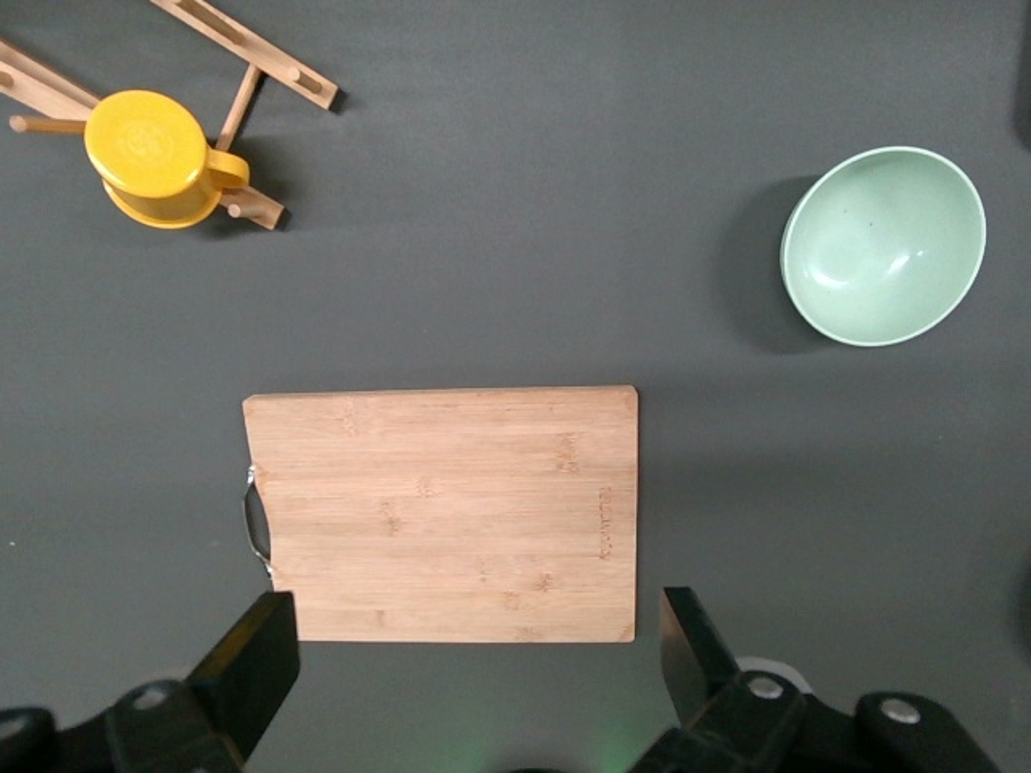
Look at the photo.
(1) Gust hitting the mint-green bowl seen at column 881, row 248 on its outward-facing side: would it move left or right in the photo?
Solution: left
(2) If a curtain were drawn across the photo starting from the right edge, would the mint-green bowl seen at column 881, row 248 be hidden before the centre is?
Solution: yes
